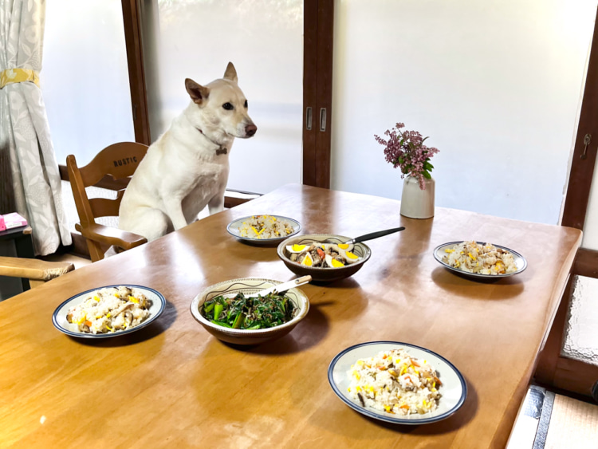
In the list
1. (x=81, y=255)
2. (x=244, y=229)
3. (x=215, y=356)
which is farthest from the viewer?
(x=81, y=255)

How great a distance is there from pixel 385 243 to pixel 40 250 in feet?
8.50

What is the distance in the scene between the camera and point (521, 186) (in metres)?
2.14

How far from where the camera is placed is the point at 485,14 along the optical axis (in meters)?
2.06

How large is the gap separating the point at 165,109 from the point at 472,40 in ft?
6.34

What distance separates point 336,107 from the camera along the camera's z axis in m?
2.53

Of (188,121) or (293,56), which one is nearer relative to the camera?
(188,121)

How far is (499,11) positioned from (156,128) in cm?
217

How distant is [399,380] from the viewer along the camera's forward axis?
736 mm

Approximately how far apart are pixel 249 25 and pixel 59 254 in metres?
2.12

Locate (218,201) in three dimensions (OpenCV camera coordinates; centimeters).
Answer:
(-38, -11, 226)

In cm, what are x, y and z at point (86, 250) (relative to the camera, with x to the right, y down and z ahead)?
(-152, 19, 341)

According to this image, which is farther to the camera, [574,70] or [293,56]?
[293,56]

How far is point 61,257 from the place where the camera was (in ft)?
11.2

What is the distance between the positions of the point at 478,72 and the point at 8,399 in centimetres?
209

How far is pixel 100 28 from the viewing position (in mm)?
3184

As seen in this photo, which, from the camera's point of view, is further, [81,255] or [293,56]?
[81,255]

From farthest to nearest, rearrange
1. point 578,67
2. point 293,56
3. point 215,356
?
point 293,56 → point 578,67 → point 215,356

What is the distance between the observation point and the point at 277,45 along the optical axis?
103 inches

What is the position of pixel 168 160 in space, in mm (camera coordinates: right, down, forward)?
(-550, -269, 2016)

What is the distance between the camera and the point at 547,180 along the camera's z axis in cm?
207

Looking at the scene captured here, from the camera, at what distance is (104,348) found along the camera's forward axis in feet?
2.98

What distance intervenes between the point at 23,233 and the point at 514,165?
2.28 m
